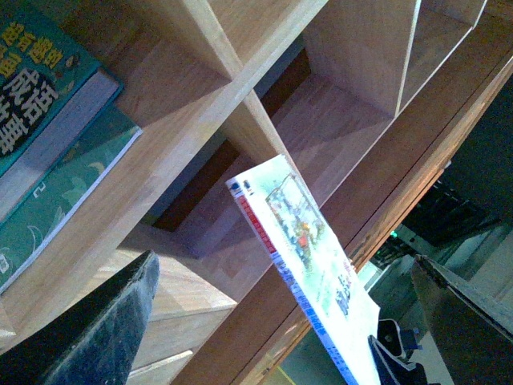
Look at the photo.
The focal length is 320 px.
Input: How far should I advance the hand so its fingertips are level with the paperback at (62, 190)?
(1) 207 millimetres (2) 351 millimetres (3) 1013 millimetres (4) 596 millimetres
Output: 1
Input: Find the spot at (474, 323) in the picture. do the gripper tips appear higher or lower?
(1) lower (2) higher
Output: 2
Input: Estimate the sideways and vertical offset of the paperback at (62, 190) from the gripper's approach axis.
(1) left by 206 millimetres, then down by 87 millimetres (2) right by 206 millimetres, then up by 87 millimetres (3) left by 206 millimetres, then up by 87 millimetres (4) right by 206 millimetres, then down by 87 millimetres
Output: 1
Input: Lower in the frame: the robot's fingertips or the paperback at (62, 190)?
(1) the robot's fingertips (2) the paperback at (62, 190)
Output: 1
